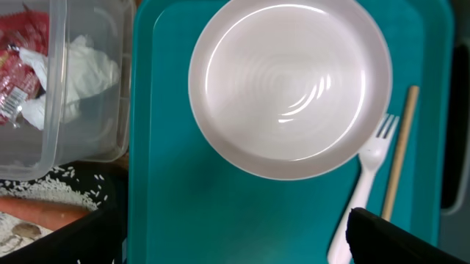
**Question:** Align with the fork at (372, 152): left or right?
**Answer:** Right.

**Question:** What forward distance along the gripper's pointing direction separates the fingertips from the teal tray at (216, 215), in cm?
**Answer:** 12.0 centimetres.

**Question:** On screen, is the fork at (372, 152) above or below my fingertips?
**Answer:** Above.

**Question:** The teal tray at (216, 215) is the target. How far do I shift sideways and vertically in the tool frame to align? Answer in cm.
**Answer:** 2.0 centimetres left, then 12.1 centimetres down.

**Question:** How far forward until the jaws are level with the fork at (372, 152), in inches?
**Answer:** 5.0 inches.

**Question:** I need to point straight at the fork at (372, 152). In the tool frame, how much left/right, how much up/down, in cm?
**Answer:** 13.3 centimetres right, then 4.6 centimetres down.

